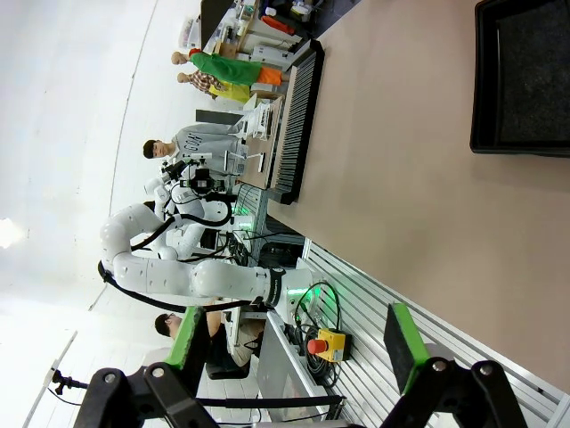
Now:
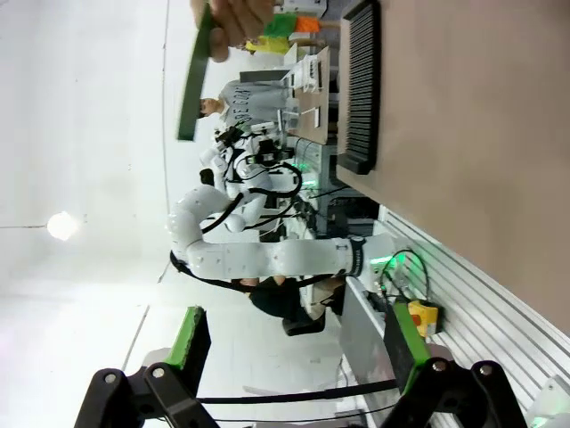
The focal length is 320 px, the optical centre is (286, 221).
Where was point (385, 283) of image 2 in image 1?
[300, 314]
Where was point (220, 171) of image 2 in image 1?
[161, 201]
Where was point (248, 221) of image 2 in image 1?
[181, 254]
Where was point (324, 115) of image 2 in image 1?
[268, 161]
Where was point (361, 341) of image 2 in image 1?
[276, 375]
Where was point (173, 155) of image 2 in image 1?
[121, 187]
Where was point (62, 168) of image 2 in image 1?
[14, 177]
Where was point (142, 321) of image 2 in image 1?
[67, 345]
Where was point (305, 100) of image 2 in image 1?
[253, 146]
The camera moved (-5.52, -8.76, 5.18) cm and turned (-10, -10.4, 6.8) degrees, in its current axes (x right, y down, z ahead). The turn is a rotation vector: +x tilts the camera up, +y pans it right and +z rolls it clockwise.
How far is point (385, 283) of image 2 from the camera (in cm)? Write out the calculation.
Match in image 1: (300, 314)
Lens distortion: small
Without the rotation = (300, 314) rotated by (10, 10.4, -6.8) degrees = (366, 252)
Shift in y = 252 − 283 = -31 px
Pixels from centre = 252 − 221 = 31 px
Depth = (focal length × move down − pixels from centre × move ahead) ÷ shift = (320 × (-8.76) − 31 × 5.18) ÷ (-31) = (-2803.2 − 160.58) ÷ (-31) = -2963.78 ÷ (-31) = 95.6 cm
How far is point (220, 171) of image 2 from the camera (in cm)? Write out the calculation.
Match in image 1: (161, 201)
Lens distortion: too large to triangulate
Estimated depth ≈ 200.5 cm
